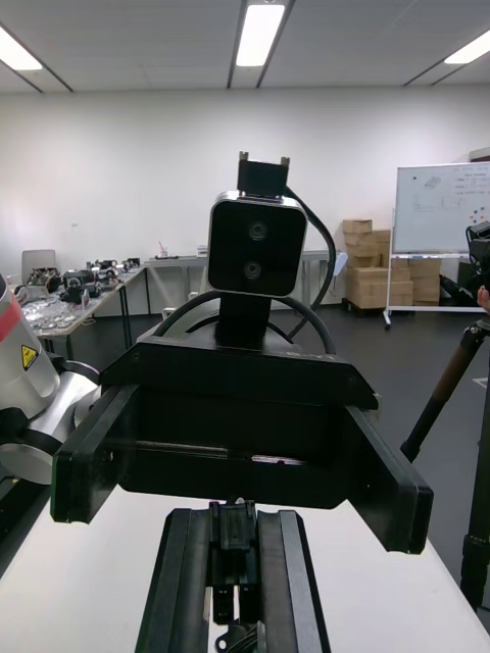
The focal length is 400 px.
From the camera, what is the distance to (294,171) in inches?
185.42

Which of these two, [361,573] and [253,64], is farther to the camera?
[253,64]

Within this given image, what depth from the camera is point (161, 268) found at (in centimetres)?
484.8

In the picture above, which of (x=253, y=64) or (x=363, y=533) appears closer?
(x=363, y=533)

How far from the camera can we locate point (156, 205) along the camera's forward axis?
15.422ft

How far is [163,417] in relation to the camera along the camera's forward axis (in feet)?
0.547

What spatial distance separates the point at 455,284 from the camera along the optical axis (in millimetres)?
4755

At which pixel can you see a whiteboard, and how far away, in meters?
(442, 207), 4.161 meters

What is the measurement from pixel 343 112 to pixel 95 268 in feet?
10.871

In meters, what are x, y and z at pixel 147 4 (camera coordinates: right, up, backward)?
(-0.660, 2.325, -2.851)

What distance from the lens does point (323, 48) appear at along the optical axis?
143.85 inches

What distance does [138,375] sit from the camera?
0.163 m

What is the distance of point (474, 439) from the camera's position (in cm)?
238.7

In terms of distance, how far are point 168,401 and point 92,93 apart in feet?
17.146

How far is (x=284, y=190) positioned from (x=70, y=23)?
390.2 centimetres

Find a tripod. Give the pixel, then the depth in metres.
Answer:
[447, 393], 1.059 metres

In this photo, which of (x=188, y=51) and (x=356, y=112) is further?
(x=356, y=112)

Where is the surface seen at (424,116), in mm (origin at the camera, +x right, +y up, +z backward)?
(2168, 2478, -4662)

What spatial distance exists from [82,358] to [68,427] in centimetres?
347.3
